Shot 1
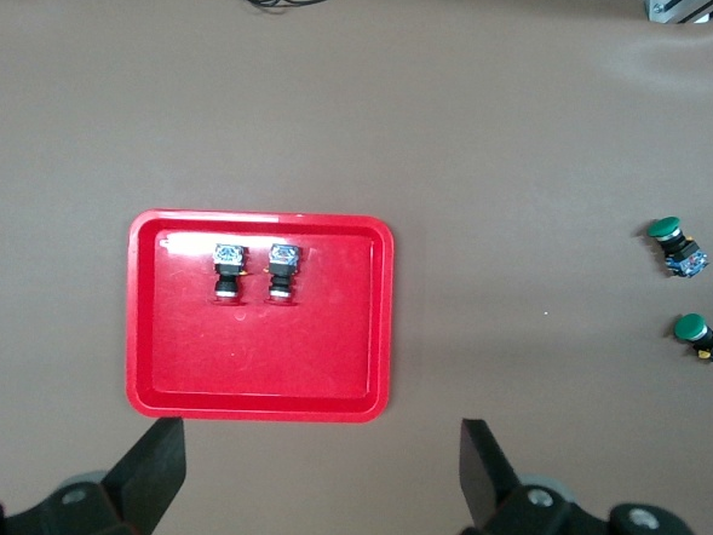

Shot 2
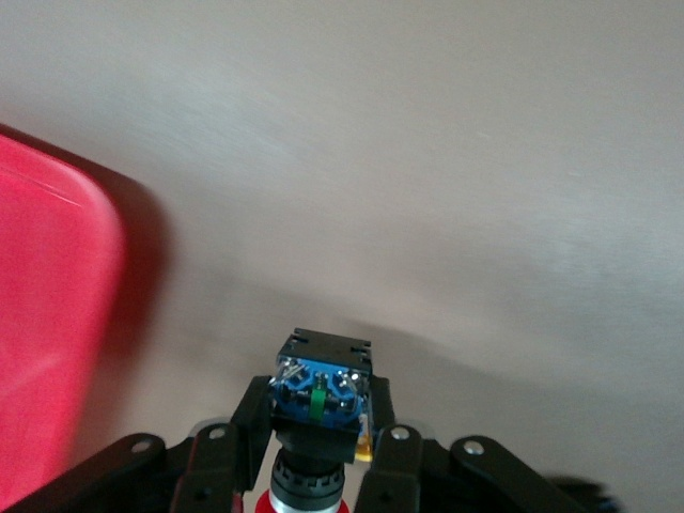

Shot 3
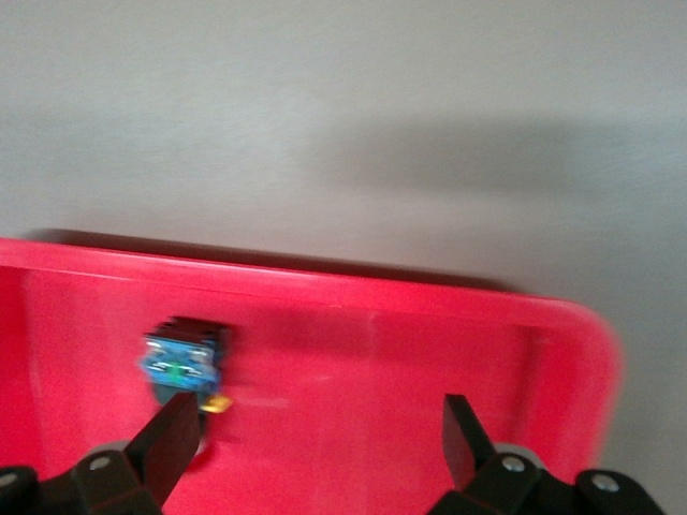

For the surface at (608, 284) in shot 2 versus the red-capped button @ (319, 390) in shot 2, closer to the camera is the red-capped button @ (319, 390) in shot 2.
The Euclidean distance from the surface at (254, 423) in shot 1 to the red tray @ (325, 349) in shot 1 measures 13.6 centimeters.
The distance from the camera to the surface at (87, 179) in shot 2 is 20.0 centimeters.
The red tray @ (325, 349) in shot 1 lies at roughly 62.2 centimeters from the camera.
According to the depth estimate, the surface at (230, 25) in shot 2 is 19.5 centimeters from the camera.
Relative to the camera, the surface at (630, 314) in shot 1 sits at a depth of 64.2 centimeters.
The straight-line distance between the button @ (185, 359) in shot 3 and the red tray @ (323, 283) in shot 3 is 7.9 centimeters.
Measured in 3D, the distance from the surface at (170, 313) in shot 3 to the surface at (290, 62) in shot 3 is 14.5 centimeters.
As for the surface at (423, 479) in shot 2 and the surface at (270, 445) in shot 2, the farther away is the surface at (270, 445) in shot 2.
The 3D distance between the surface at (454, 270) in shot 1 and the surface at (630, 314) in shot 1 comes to 25.2 centimeters.
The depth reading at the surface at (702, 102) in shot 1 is 64.0 centimeters.
